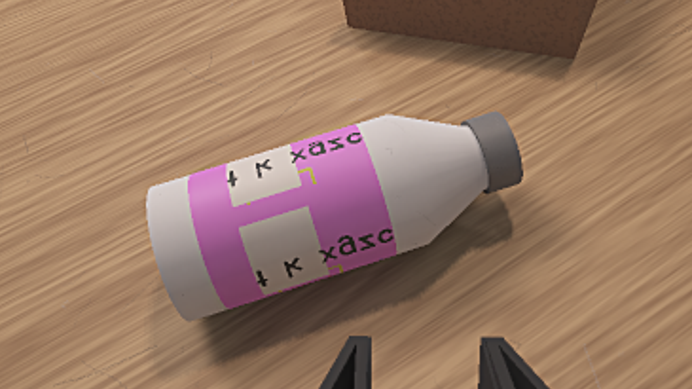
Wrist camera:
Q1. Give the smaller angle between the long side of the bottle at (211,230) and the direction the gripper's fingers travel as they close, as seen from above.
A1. 16 degrees.

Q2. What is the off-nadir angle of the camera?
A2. 43 degrees.

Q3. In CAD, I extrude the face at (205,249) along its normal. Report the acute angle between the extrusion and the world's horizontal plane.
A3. 43 degrees.

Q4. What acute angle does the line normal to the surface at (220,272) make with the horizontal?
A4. 22 degrees.

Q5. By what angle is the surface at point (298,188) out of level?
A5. 24 degrees.

